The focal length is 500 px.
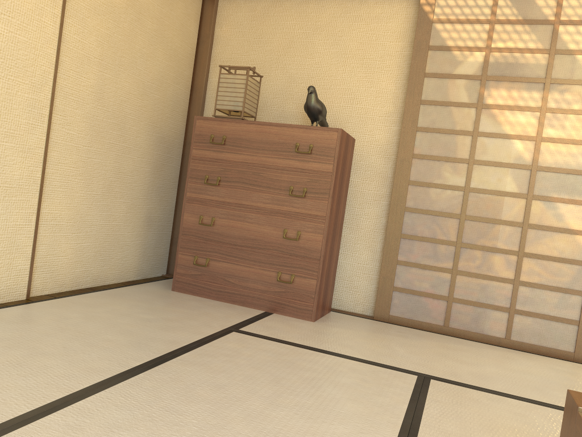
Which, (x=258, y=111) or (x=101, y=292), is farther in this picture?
(x=258, y=111)

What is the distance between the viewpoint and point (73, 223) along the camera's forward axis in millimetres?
3002

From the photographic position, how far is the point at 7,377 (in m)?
1.68

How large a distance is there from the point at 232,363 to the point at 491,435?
1028mm

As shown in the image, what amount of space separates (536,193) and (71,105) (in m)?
2.83

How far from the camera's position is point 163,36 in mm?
3563

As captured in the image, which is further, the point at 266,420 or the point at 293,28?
the point at 293,28

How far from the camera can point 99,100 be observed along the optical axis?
306 cm

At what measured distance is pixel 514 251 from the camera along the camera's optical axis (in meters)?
3.16

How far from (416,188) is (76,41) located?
7.40 feet

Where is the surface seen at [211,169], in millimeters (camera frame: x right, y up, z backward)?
(-524, 325, -3330)

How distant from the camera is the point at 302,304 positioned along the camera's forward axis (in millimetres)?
3109

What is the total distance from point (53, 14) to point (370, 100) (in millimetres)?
2052

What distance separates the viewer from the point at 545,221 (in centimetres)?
311

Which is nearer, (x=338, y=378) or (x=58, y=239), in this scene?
(x=338, y=378)

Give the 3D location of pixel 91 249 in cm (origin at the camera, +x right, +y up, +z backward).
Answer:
(-126, -20, -318)

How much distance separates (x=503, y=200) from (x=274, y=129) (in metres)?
1.52

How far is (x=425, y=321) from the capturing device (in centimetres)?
334

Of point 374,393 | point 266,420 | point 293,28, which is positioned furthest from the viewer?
point 293,28

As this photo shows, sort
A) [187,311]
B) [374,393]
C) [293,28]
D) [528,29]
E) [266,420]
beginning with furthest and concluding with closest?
[293,28] → [528,29] → [187,311] → [374,393] → [266,420]

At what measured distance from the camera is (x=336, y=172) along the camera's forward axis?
3.08 m

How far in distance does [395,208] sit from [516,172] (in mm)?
779

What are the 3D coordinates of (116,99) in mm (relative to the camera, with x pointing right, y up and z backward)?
(-1108, 757, -3205)
